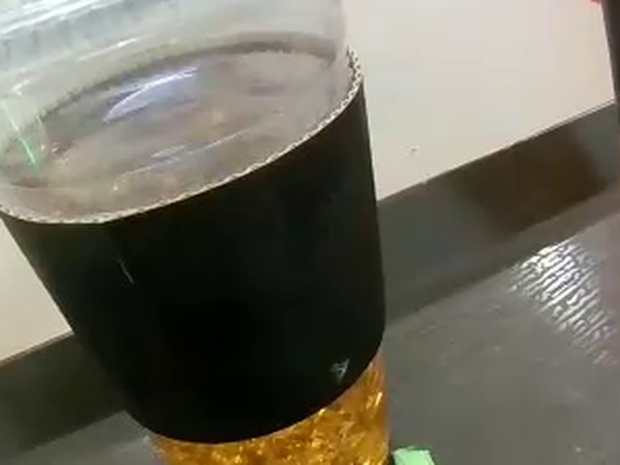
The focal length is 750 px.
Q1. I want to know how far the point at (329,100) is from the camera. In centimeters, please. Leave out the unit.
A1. 12.0

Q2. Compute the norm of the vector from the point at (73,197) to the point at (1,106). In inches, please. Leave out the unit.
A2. 0.7

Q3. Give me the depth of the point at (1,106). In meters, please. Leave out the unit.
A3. 0.101

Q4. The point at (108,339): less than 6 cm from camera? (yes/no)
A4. no

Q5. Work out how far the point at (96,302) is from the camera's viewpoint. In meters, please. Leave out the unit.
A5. 0.126

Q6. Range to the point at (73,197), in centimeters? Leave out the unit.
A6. 11.1

